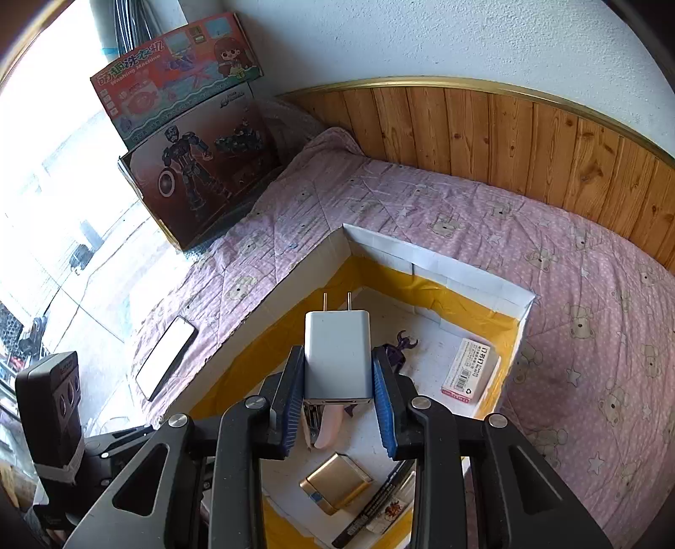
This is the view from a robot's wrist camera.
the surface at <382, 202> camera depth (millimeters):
513
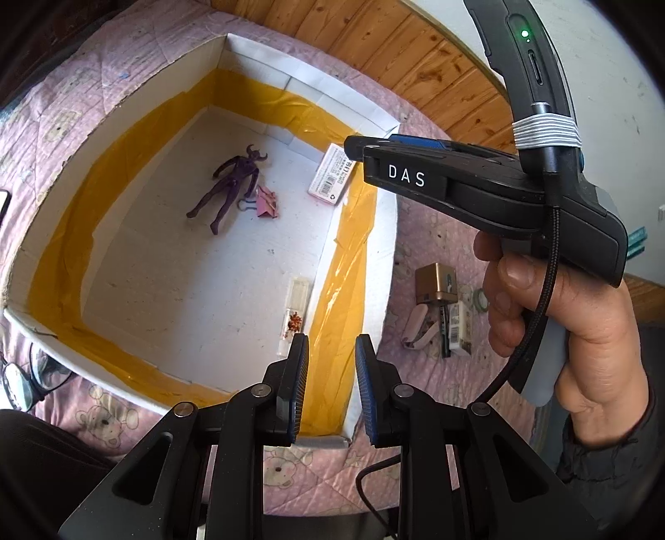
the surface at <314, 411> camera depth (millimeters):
166
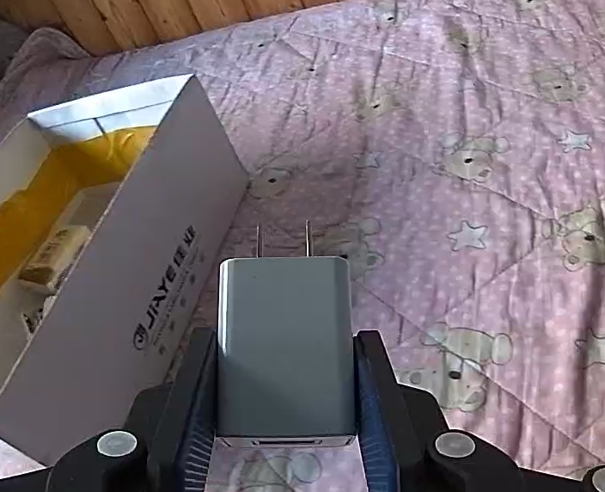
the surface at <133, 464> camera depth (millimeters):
79
